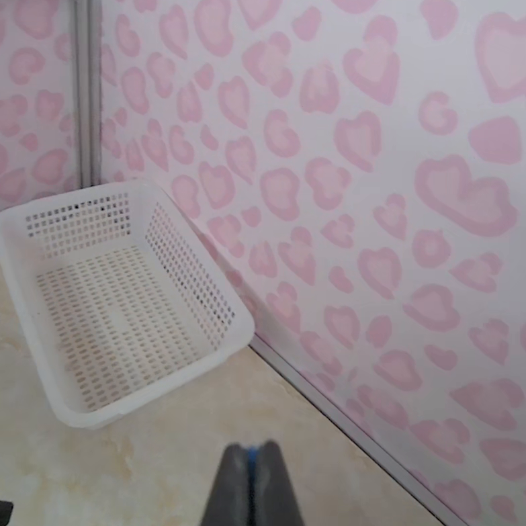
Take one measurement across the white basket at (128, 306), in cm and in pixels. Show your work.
Real size ≈ 26.6 cm
Opposite edges: (22, 328), (213, 260)
Apparent size = √((213 - 22)² + (328 - 260)²) = 203 px
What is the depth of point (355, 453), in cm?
62.4
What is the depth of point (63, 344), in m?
0.643
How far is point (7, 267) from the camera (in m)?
0.594
